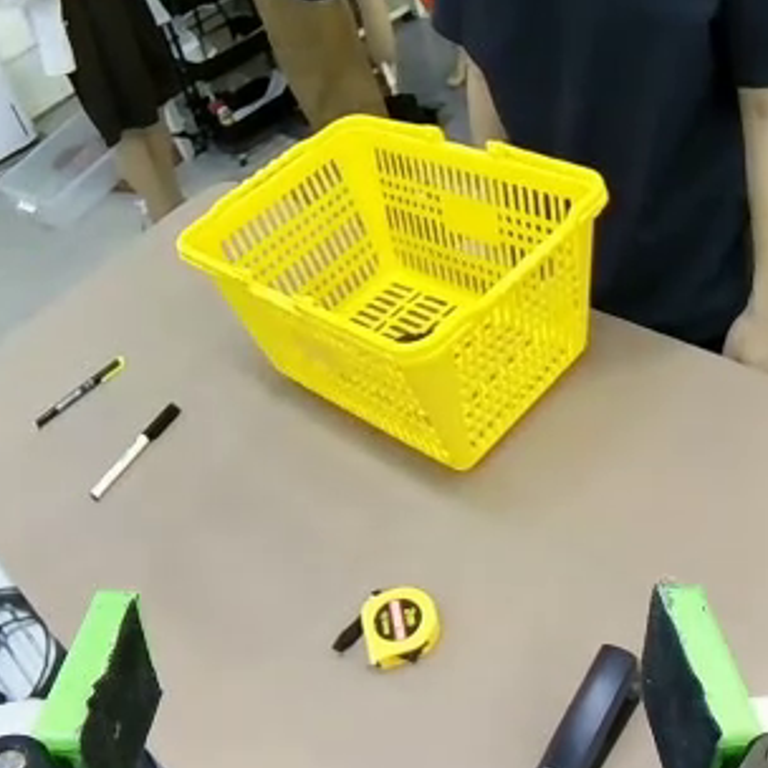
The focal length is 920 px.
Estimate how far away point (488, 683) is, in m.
0.645
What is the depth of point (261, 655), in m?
0.717
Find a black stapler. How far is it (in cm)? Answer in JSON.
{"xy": [587, 726], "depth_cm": 55.0}
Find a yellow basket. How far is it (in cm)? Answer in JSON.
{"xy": [402, 281], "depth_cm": 103.0}
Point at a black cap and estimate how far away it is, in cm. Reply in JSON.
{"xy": [165, 420], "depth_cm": 97.4}
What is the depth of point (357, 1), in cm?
271.4
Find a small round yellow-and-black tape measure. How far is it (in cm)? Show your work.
Pixel: (392, 622)
Endpoints: (370, 661), (426, 593)
Apparent size = sqrt((426 - 370)**2 + (661 - 593)**2) = 88 px
Physical size ~ 6.9 cm
Depth = focal length * physical size / apparent size = 920 * 6.9 / 88 = 72.1 cm
